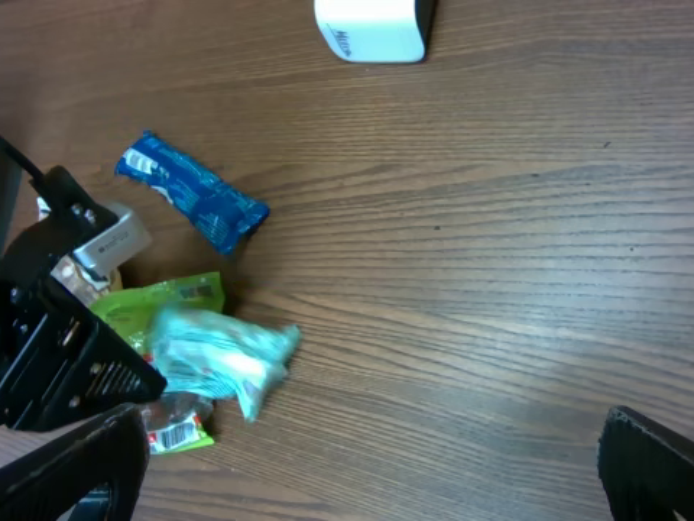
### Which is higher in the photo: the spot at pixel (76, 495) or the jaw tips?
the jaw tips

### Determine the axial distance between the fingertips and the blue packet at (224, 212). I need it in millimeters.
~335 millimeters

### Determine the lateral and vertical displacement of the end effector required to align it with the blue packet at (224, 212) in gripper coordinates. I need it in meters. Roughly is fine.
left 0.14 meters, then down 0.07 meters

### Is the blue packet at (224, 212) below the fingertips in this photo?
no

